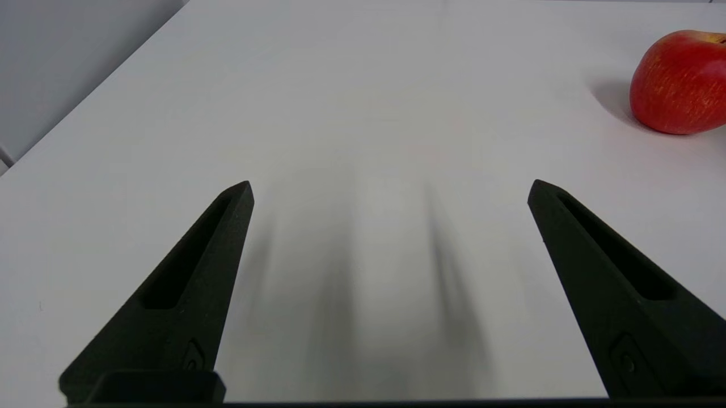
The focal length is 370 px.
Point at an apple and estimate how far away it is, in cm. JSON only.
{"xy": [678, 83], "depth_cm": 28.6}
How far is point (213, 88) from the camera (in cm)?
35.6
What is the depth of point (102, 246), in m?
0.220
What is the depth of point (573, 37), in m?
0.462
